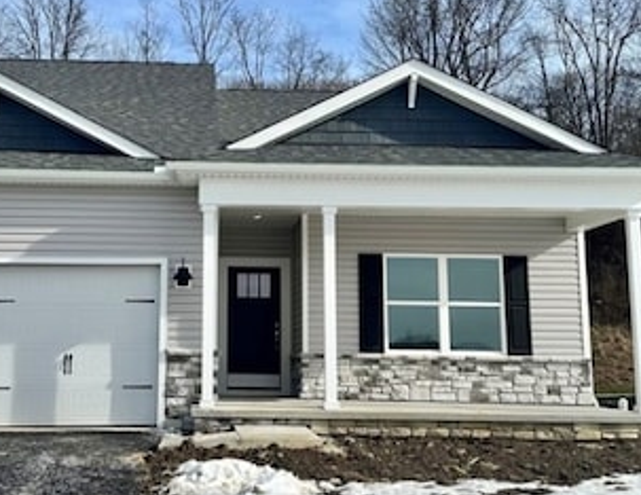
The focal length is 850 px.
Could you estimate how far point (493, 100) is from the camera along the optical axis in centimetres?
1156

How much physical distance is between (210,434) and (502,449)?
123 inches

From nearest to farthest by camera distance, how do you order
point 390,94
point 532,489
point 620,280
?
point 532,489, point 390,94, point 620,280

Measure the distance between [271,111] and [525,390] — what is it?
5.60 meters

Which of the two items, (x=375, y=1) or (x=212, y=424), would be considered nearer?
(x=212, y=424)

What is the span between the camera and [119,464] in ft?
27.3

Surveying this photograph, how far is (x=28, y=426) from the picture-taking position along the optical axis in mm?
10019

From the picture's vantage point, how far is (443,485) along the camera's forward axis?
7859 millimetres

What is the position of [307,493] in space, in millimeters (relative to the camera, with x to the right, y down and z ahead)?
(-126, 2085, 7371)

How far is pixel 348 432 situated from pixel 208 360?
1.84 m

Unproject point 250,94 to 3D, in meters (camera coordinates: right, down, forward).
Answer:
(-1.18, -2.59, 14.17)

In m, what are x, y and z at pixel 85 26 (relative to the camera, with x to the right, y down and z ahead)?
(-8.88, -8.40, 31.00)

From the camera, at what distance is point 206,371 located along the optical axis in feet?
33.4

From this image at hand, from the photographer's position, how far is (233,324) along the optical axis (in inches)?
488

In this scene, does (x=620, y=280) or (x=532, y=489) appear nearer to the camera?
(x=532, y=489)

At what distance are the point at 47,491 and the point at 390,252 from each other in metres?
6.05

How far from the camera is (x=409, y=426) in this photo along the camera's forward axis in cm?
985

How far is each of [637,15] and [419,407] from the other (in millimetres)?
27510

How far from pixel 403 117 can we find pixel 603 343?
57.9 feet

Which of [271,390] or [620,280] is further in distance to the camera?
[620,280]

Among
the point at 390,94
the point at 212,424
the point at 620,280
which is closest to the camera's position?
the point at 212,424

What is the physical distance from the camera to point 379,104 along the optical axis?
38.3ft

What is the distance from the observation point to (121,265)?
10.4 metres
